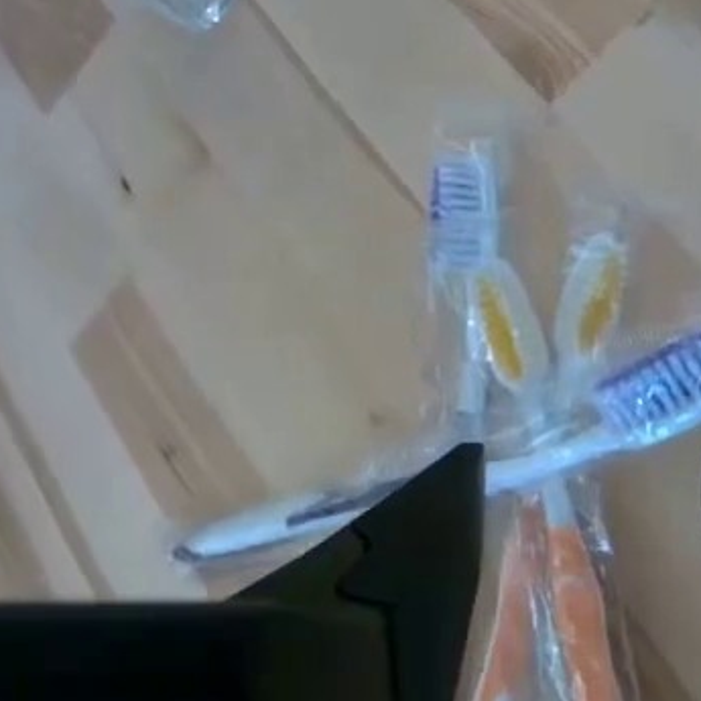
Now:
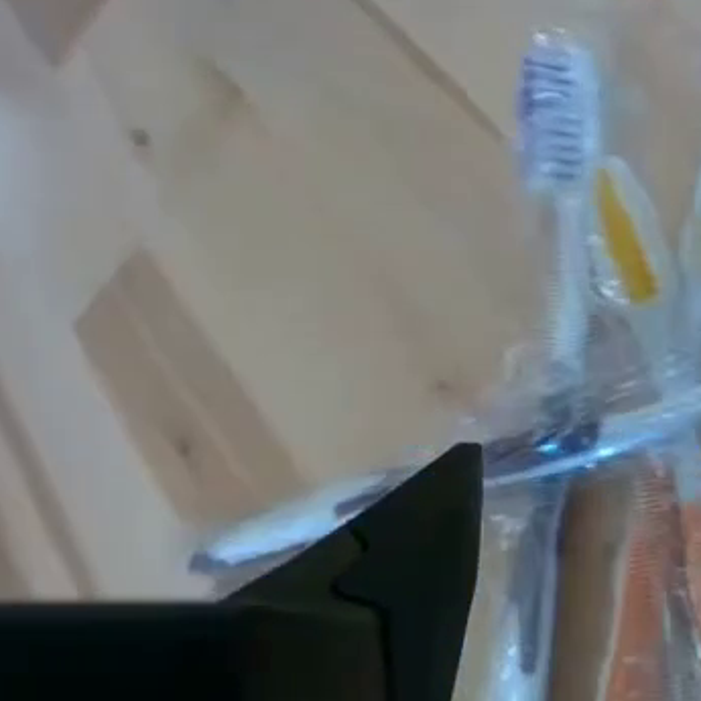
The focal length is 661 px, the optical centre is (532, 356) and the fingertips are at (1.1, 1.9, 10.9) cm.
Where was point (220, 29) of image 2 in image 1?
[191, 92]
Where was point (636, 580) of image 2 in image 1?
[511, 585]
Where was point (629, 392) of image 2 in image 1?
[510, 443]
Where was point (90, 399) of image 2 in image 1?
[86, 407]
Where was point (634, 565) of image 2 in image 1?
[510, 575]
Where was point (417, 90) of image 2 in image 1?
[354, 167]
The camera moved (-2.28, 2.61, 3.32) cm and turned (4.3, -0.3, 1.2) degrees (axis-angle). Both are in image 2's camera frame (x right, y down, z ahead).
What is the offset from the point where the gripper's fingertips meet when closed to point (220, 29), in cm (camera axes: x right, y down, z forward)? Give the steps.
In image 1: (191, 92)
Lens distortion: small
Corrected for the turn = (191, 92) rotated by (-4.3, 0.3, -1.2) degrees = (199, 155)
Disparity in y = 155 - 29 = 126 px
Pixels from centre = 155 - 356 = -201 px
Depth = (focal length · move down - pixels from centre · move ahead) / disparity = (661 · 2.61 - (-201) · 3.32) / 126 = (1725.21 - (-667.32)) / 126 = 2392.53 / 126 = 19.0 cm
Right of the camera ≈ -9.1 cm
Down from the camera ≈ -9.5 cm
From the fingertips = (right, down, depth) - fingertips = (-9.1, -9.5, 19.0) - (1.1, 1.9, 10.9) = (-10.2, -11.4, 8.1) cm
Between the fingers? no
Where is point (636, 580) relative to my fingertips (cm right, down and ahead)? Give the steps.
In image 1: (511, 585)
Lens distortion: small
Corrected for the turn = (511, 585) rotated by (-4.3, 0.3, -1.2) degrees = (519, 642)
Disparity in x = 519 - 636 = -117 px
Pixels from centre = 519 - 532 = -13 px
Depth = (focal length · move right - pixels from centre · move ahead) / disparity = (661 · (-2.28) - (-13) · 3.32) / (-117) = (-1507.08 - (-43.16)) / (-117) = -1463.92 / (-117) = 12.5 cm
Right of the camera = (x - centre x) · depth / focal length = (636 - 532) · 12.5 / 661 = 2.0 cm
Down from the camera = (y - centre y) · depth / focal length = (580 - 356) · 12.5 / 661 = 4.2 cm
From the fingertips = (right, down, depth) - fingertips = (2.0, 4.2, 12.5) - (1.1, 1.9, 10.9) = (0.9, 2.3, 1.6) cm
Between the fingers? no
